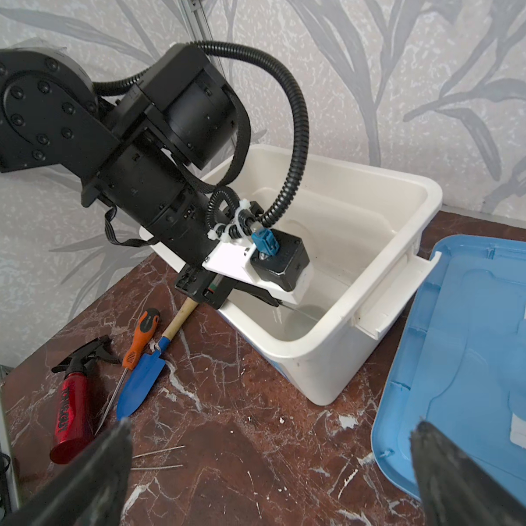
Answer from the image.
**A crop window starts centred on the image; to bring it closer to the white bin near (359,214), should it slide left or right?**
right

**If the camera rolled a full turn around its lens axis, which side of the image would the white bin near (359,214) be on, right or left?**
right

